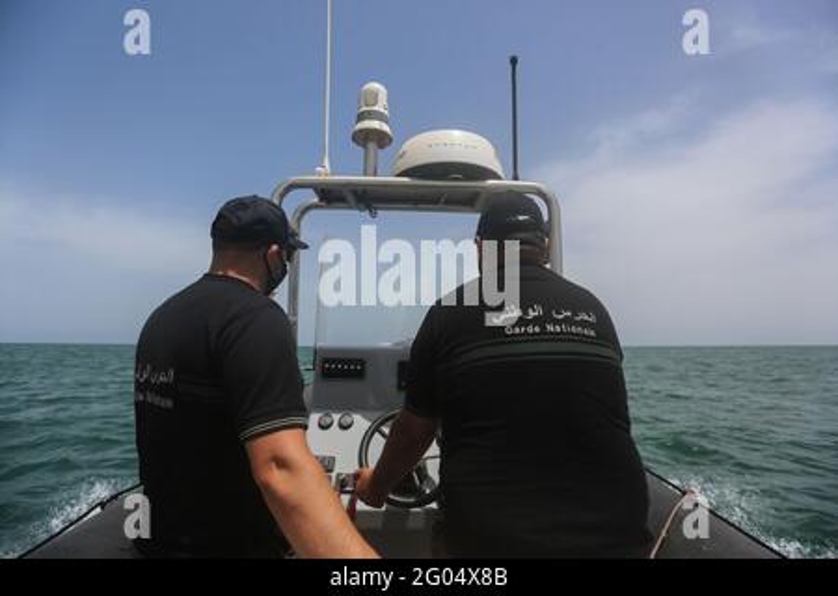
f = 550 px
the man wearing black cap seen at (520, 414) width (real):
0.62 m.
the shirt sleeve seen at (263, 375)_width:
0.16 m.
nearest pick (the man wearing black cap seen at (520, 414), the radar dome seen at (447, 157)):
The man wearing black cap.
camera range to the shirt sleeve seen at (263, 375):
1.16 m.
